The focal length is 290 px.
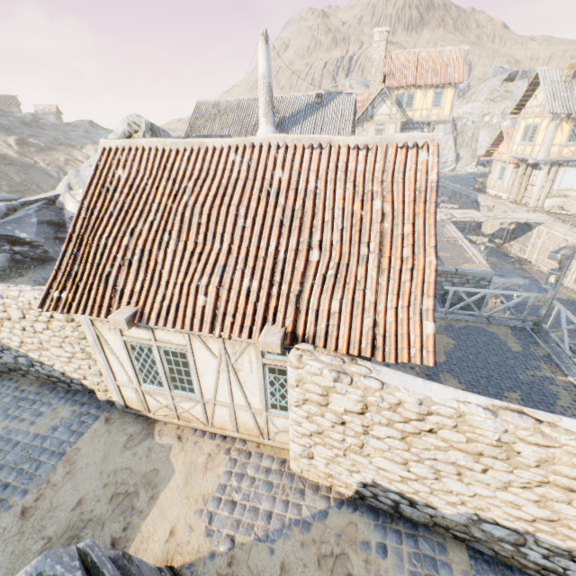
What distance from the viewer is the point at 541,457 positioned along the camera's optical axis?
3549 millimetres

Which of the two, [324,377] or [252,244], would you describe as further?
[252,244]

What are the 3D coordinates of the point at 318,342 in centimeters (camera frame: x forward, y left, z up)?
(480, -50, -91)

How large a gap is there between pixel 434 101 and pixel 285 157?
29.9 meters

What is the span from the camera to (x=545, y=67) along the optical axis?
830 inches

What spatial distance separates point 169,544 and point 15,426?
5120 millimetres

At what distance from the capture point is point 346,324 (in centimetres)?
475

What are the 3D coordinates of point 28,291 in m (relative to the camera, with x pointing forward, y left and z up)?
(6.64, 5.98, -0.07)

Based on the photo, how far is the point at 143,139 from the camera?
6.89 m

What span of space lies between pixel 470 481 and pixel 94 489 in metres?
6.74

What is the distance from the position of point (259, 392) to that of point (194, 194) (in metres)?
4.36

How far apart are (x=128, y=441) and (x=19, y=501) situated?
1925 mm

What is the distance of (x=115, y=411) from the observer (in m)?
7.28

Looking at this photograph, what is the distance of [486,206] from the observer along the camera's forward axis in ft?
93.8

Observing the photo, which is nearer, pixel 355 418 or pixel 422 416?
pixel 422 416

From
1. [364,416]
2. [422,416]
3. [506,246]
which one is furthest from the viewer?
[506,246]

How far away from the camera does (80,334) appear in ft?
21.3

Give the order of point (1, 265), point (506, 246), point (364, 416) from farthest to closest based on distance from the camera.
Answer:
point (506, 246) → point (1, 265) → point (364, 416)

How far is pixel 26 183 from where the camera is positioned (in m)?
42.9

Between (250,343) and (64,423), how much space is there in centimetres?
560

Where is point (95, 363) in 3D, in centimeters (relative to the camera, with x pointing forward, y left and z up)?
(688, 459, -180)

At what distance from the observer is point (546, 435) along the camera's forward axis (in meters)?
3.42

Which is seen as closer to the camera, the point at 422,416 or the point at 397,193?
the point at 422,416
